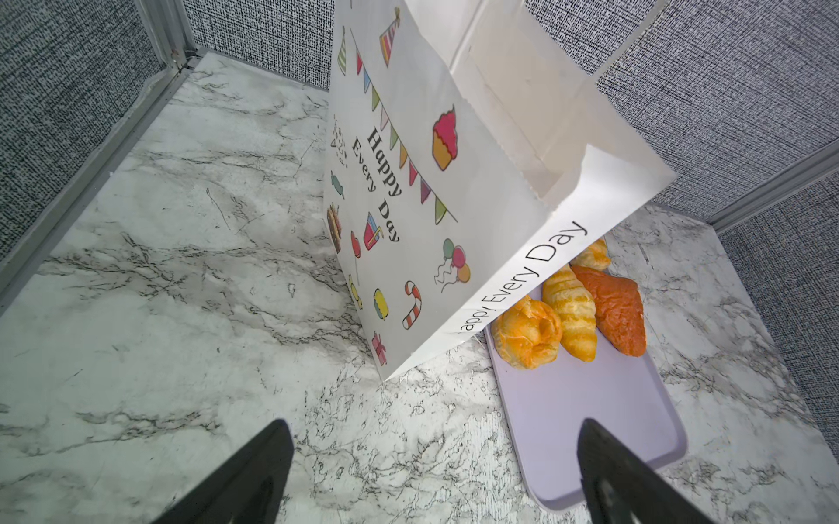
[request] Are my finger tips less than 120 millimetres off from the paper bag at (487, 164)?
[reply] yes
